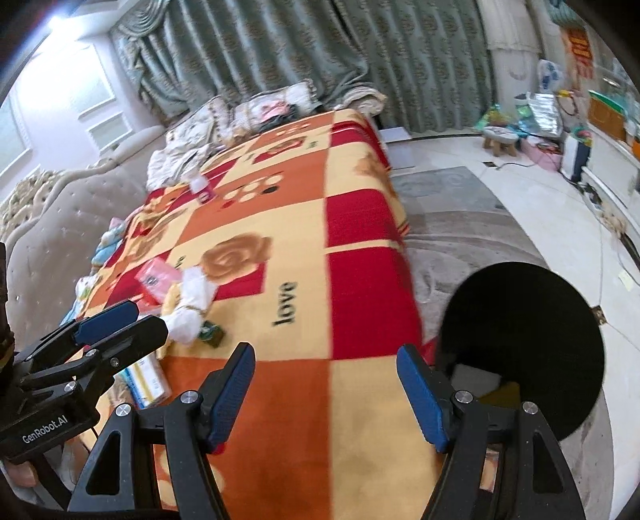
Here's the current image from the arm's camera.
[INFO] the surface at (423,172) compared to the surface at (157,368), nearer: the surface at (157,368)
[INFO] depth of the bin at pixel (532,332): 23.8 cm
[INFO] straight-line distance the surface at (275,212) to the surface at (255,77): 177.4 cm
